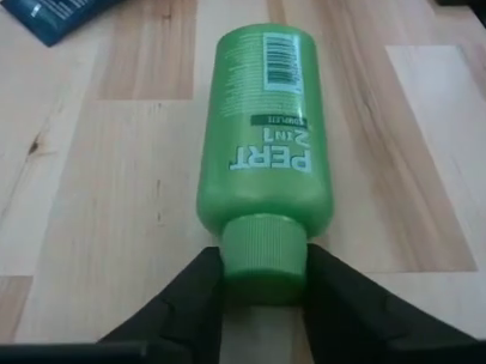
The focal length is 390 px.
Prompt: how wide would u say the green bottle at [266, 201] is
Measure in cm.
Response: Around 3.5 cm across.

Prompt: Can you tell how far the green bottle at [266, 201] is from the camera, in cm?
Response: 9.6 cm, roughly.

